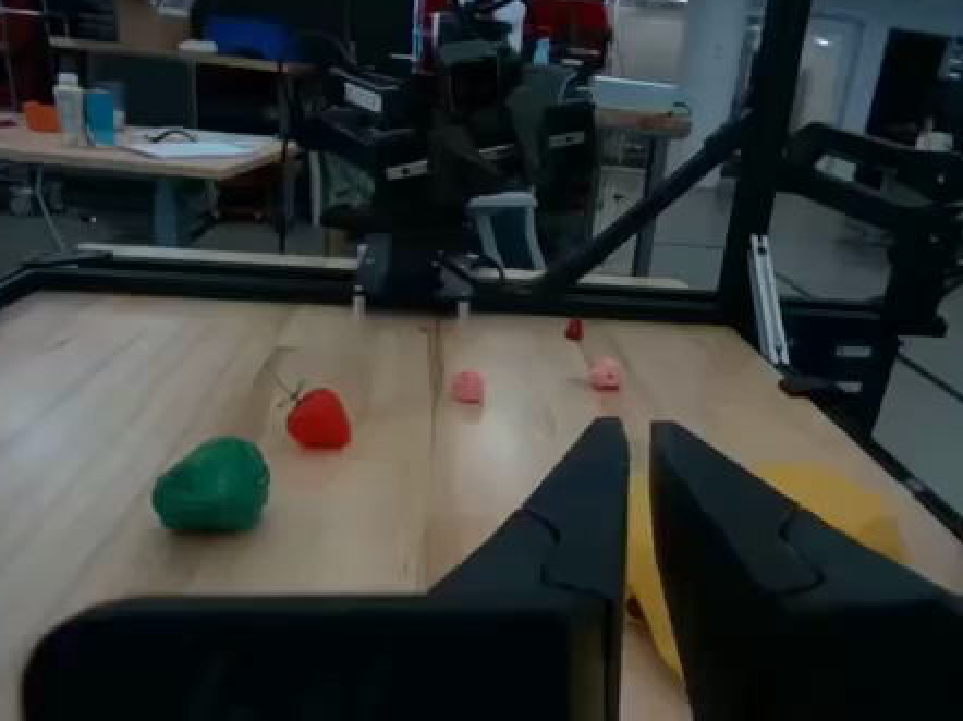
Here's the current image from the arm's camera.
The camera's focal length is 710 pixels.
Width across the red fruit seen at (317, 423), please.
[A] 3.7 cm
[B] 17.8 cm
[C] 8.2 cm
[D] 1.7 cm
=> A
